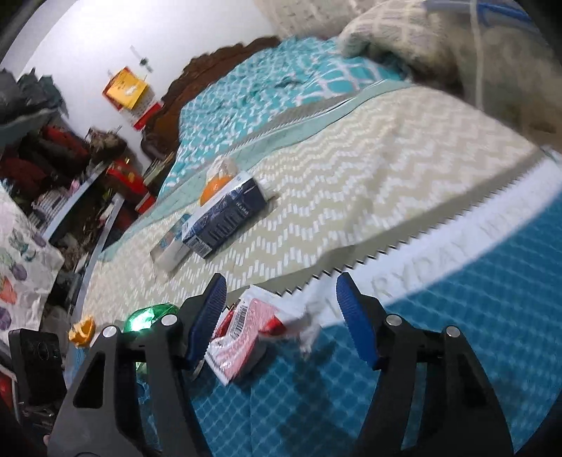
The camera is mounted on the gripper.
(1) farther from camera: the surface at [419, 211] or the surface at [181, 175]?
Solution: Depth comparison of the surface at [419, 211] and the surface at [181, 175]: the farther is the surface at [181, 175].
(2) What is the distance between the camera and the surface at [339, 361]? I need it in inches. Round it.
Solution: From where the picture was taken, the surface at [339, 361] is about 5 inches away.
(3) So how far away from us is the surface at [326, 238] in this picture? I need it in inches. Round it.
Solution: The surface at [326, 238] appears at a camera distance of 8 inches.
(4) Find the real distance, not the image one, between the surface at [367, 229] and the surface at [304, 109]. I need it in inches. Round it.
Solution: distance from the surface at [367, 229] to the surface at [304, 109] is roughly 15 inches
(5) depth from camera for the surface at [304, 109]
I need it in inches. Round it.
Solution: The range from the camera to the surface at [304, 109] is 18 inches.
